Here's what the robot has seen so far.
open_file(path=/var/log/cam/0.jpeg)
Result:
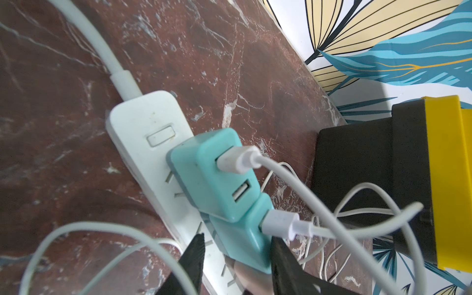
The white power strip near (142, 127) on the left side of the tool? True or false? True
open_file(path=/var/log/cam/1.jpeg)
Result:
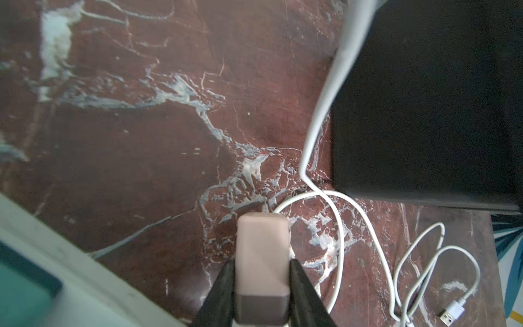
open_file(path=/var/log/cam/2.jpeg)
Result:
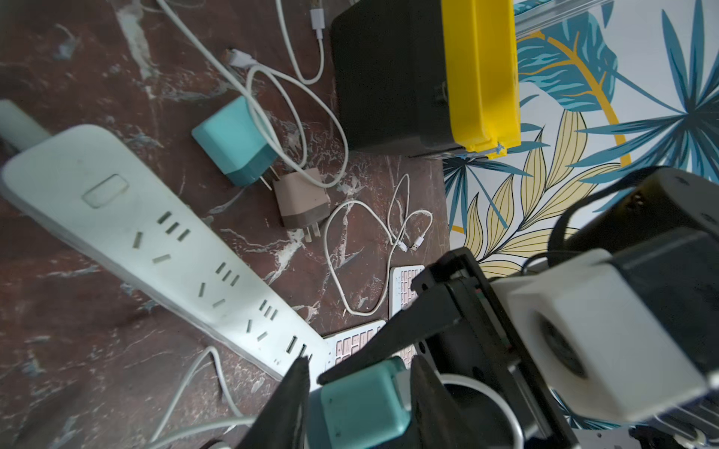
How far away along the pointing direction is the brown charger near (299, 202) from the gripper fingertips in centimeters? 13.5
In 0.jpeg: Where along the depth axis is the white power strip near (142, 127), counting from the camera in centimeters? 9.7
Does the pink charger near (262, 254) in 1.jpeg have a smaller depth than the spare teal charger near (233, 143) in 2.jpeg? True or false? True
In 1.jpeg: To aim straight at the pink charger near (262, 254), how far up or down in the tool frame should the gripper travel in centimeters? 1.4 up
